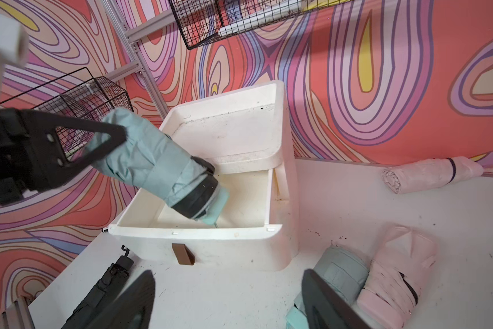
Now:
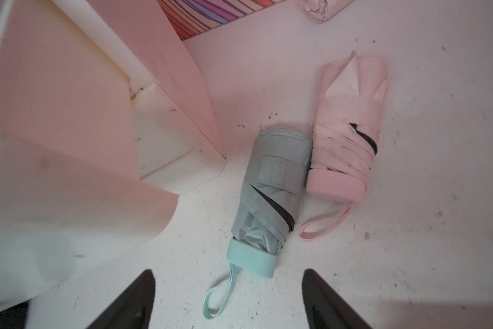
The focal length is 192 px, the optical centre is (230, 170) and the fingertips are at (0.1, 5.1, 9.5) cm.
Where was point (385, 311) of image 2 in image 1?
out of view
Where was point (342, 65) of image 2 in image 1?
[402, 231]
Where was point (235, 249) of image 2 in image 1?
[294, 314]
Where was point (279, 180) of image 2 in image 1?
[339, 284]
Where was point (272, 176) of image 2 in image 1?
[334, 278]
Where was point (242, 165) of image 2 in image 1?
[312, 260]
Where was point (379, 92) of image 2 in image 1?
[426, 262]
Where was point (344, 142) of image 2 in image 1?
[392, 282]
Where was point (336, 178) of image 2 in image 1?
[381, 304]
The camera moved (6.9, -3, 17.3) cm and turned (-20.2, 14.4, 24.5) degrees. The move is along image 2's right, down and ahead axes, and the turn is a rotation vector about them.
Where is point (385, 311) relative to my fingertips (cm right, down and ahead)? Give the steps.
Same point in image 1: out of view, so can't triangulate
Depth by eye ~ 17.5 cm
Right of the camera ~ 14.2 cm
Down from the camera ~ 12.0 cm
From the fingertips = (right, down, depth) - fingertips = (14.2, 12.0, 17.5) - (0.1, 5.1, 9.5) = (14.1, 6.9, 8.0) cm
Between the fingers? no
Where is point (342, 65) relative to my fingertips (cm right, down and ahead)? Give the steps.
Same point in image 1: (402, 231)
Lens distortion: small, but non-square pixels can throw off triangulation
Depth by eye ~ 22.1 cm
Right of the camera ~ 13.0 cm
Down from the camera ~ -11.3 cm
From the fingertips = (right, down, depth) - fingertips = (13.0, -11.3, 22.1) - (0.1, 5.1, 9.5) = (12.9, -16.4, 12.6) cm
Between the fingers? no
